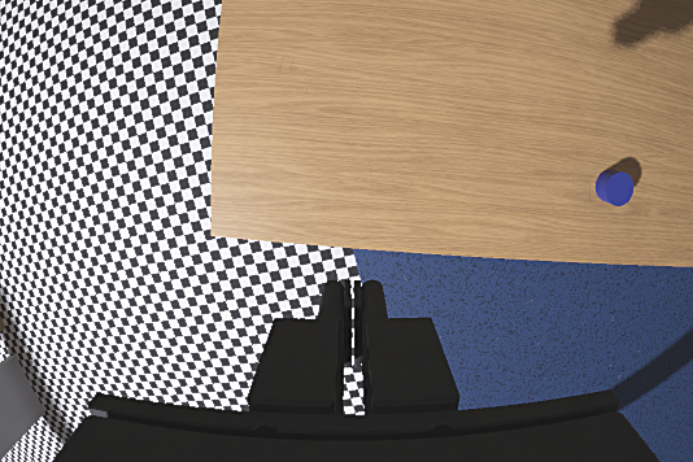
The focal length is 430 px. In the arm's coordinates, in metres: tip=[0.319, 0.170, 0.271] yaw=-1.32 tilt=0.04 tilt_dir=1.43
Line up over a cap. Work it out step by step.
Cap: pixel (614, 187)
Where the gripper would land: (362, 194)
Offset right in the image: about 0.234 m
Offset up in the image: about 0.015 m
Image right, in the arm's axes = (cos(yaw), sin(yaw)) = (cos(-1.32), sin(-1.32)) = (0.248, -0.969)
Image up, in the arm's axes = (-sin(yaw), cos(yaw)) = (0.969, 0.248)
Move = offset right * image right + offset up * image up = 0.234 * (0.248, -0.969) + 0.015 * (0.969, 0.248) = (0.073, -0.223) m
New position = tip + move = (0.319, 0.170) + (0.073, -0.223) = (0.392, -0.053) m
Distance to move = sqrt(0.073^2 + (-0.223)^2) = 0.235 m
Lined up to begin with (within 0.02 m)? 0.235 >= 0.02, so no
